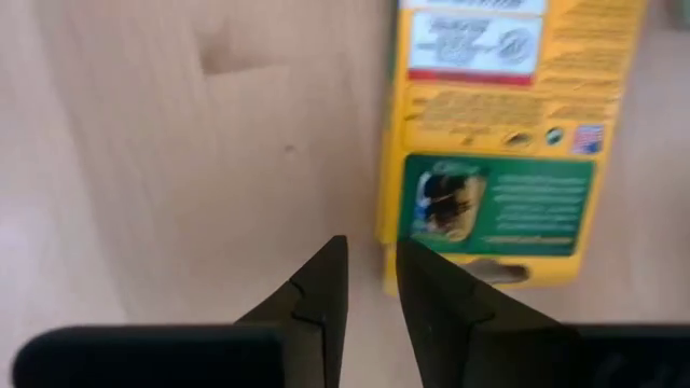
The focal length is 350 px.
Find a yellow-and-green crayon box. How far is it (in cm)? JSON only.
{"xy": [511, 70], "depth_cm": 10.2}
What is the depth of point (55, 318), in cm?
12.0
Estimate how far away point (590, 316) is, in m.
0.135
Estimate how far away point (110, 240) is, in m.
0.118
